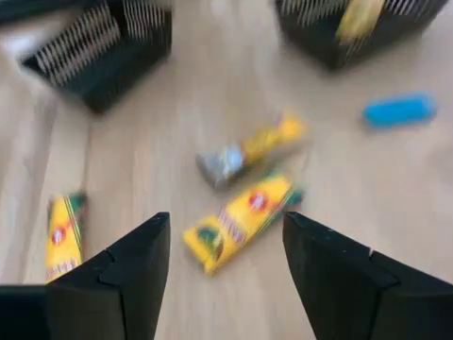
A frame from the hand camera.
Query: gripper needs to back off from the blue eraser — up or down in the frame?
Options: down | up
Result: down
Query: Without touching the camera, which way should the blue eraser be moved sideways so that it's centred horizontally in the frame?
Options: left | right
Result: left
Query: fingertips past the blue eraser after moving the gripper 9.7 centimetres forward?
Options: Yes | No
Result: No
